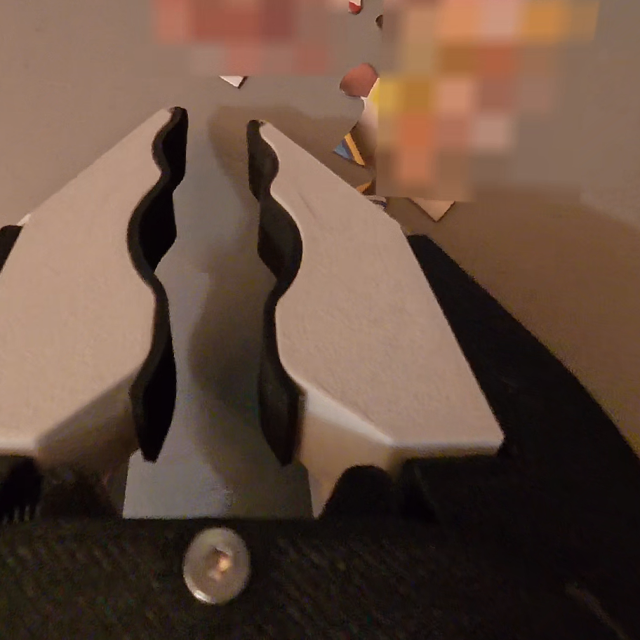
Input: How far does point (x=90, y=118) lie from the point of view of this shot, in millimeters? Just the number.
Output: 147
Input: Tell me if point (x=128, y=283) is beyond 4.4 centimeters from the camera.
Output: yep
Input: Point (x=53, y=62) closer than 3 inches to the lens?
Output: nope
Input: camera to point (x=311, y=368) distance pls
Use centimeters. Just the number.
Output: 7.7
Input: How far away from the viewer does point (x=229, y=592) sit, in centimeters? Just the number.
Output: 5.9
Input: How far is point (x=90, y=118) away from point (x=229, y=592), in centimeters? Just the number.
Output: 13.3
